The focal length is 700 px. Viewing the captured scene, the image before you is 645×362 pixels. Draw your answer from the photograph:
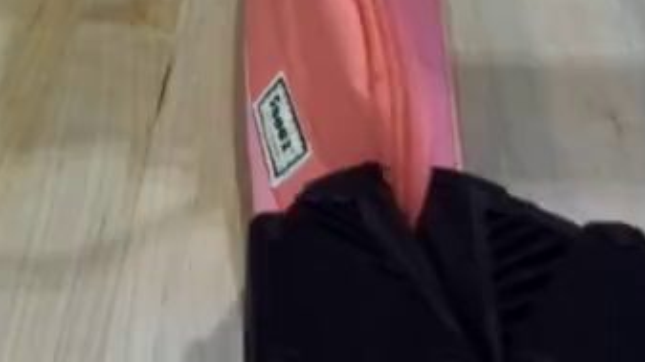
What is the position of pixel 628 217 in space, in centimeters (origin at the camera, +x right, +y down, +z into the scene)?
(12.9, 1.5, 32.0)

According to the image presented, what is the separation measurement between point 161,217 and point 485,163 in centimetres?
14.4

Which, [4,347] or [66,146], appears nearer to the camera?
[4,347]

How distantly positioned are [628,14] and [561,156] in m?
0.116

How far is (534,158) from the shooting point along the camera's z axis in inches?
12.84

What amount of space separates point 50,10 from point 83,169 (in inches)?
3.55

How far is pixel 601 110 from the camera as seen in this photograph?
1.148ft

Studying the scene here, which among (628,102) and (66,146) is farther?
(628,102)

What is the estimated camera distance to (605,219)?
316 millimetres

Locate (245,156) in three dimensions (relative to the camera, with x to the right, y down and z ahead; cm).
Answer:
(-3.2, -1.1, 29.2)

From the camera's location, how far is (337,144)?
213 mm

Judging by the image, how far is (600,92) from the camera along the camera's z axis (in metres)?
0.356

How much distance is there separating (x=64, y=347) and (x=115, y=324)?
19 millimetres

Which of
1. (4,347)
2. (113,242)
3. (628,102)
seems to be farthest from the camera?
(628,102)

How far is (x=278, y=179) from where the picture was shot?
0.748ft

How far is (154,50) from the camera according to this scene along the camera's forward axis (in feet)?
1.020

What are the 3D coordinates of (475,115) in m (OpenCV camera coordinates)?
(0.070, -0.030, 0.332)

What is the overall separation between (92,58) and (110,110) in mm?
30

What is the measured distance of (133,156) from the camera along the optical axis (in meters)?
0.280

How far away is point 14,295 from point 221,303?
7.4 centimetres

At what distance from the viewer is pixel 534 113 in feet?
1.114

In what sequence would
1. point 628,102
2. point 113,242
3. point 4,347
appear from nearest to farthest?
point 4,347 < point 113,242 < point 628,102
